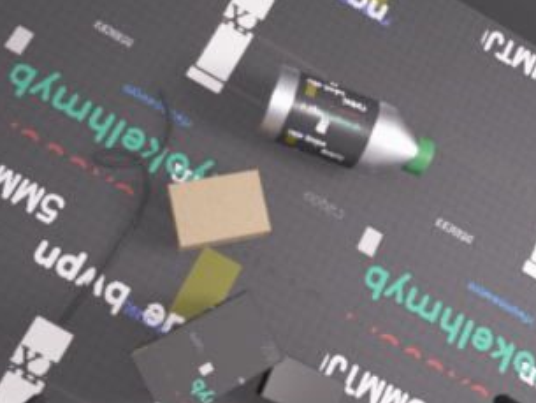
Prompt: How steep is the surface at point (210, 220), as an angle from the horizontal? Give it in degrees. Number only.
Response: 0

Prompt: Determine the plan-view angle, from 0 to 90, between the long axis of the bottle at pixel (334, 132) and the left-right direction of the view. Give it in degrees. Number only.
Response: 18

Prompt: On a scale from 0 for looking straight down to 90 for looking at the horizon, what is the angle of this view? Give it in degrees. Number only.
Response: 19

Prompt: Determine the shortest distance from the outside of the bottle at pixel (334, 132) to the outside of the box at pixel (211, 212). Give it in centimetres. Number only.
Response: 3.0

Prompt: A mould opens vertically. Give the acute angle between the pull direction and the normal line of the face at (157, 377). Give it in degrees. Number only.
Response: 0

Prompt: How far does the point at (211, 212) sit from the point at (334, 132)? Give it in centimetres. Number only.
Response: 11.5

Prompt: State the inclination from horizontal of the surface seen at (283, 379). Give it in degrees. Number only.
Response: 0

